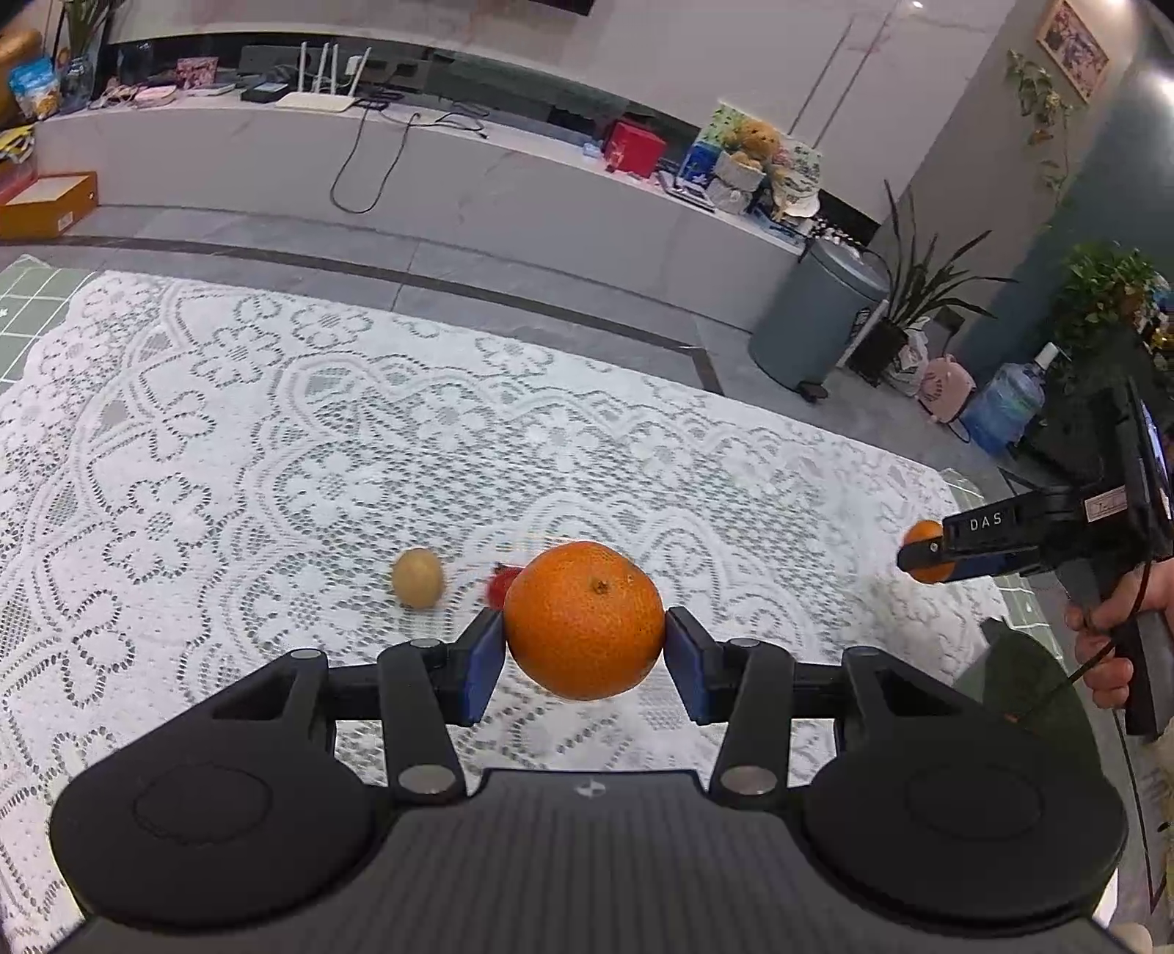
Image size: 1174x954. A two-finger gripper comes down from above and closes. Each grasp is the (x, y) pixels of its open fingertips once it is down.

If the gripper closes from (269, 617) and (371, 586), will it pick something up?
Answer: No

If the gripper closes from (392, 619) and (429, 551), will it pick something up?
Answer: Yes

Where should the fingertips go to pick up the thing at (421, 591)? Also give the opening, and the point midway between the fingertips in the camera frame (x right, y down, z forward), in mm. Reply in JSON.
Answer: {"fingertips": [[369, 578], [463, 597]], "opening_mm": 47, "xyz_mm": [-82, 48, 251]}

